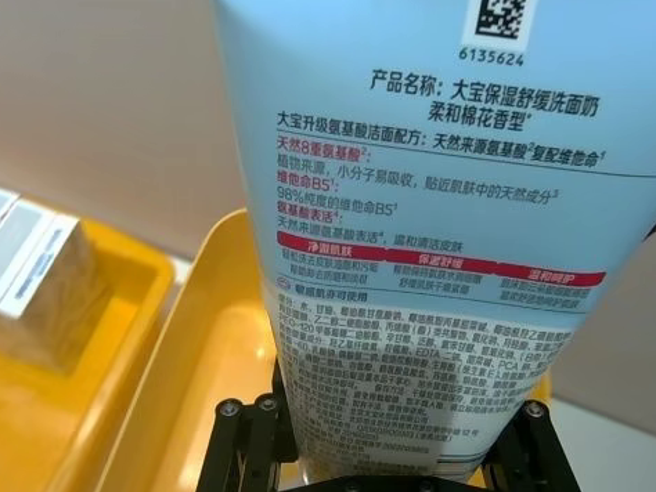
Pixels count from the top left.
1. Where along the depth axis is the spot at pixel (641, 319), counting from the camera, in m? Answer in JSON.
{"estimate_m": 0.315}
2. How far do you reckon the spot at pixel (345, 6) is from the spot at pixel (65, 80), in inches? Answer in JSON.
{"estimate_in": 11.1}
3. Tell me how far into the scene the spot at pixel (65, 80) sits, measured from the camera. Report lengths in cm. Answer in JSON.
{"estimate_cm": 29.7}
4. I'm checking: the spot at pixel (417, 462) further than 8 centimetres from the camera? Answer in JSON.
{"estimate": true}
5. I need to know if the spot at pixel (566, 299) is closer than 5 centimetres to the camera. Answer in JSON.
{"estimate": false}
